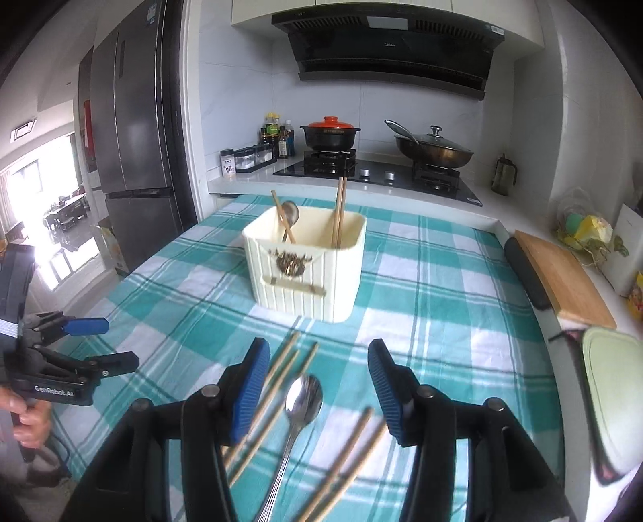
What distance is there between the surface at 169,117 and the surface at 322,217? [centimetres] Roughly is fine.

79 centimeters.

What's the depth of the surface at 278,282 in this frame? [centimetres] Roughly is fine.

35 centimeters.

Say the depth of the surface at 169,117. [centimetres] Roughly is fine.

66 centimeters.

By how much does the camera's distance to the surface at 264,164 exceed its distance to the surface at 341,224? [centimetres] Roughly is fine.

63 centimeters.

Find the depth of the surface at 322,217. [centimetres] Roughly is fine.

41 centimeters.

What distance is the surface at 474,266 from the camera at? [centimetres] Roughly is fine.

48 centimeters.

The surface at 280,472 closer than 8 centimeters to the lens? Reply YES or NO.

NO.

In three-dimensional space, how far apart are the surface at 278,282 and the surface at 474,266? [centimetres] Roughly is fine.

43 centimeters.

